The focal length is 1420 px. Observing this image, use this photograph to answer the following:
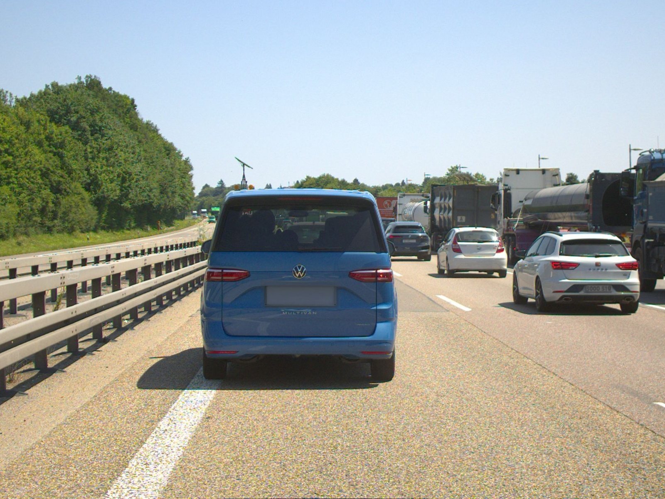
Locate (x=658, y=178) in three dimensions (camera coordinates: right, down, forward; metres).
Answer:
(7.62, -1.64, 33.37)

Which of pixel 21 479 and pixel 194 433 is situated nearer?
pixel 21 479

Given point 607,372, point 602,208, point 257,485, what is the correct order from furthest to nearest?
point 602,208
point 607,372
point 257,485

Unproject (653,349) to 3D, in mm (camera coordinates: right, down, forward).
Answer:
(4021, 1238, 17921)

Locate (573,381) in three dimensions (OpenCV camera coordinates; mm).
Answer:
(2399, 1301, 14185)

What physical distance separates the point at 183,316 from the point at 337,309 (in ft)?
36.0

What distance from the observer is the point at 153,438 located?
10166 millimetres

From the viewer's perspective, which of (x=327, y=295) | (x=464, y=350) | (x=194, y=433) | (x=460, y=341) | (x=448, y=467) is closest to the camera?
(x=448, y=467)

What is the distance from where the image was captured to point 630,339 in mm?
19324

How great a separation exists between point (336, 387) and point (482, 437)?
3.23 m

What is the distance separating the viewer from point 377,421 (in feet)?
36.9

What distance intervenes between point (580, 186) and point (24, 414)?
38195 mm

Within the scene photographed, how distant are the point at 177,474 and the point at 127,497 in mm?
726

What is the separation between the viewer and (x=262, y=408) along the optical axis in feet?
38.9

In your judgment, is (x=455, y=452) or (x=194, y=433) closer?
(x=455, y=452)

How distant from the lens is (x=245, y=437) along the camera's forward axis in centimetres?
1030

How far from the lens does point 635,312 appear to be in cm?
2505

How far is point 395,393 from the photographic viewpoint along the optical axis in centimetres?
1310

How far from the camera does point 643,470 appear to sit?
893cm

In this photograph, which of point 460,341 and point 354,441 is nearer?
point 354,441

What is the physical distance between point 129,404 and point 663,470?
4.91 metres

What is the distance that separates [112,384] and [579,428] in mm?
4786

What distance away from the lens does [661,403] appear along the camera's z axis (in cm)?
1241
